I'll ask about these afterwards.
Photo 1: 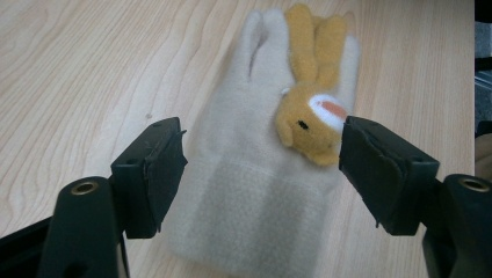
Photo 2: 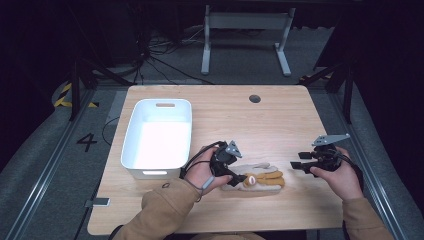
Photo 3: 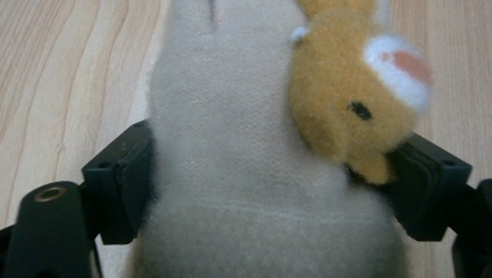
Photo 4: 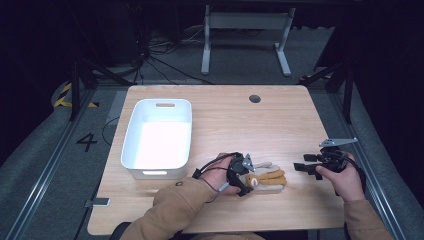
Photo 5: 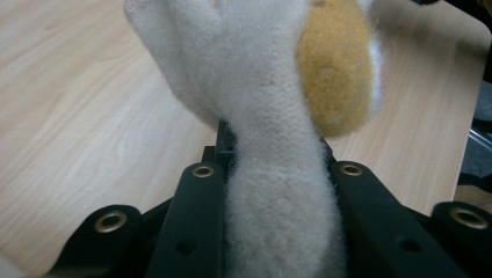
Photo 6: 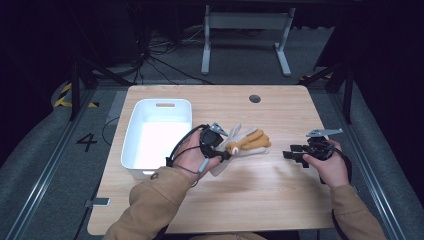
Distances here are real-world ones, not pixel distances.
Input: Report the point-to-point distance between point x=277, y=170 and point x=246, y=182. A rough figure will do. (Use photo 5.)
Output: 1 cm
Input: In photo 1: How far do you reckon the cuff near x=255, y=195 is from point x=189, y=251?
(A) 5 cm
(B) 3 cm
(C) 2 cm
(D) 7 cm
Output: A
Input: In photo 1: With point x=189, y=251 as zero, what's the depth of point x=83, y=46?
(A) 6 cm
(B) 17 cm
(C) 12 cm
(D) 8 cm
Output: A
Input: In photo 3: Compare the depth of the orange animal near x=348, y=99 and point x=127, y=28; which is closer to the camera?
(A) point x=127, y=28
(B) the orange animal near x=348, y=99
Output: B
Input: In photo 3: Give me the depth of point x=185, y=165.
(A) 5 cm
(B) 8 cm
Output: B
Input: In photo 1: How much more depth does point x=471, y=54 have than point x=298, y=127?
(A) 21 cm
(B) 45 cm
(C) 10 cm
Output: C
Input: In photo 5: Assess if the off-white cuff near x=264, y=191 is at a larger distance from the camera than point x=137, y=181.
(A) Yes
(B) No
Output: B
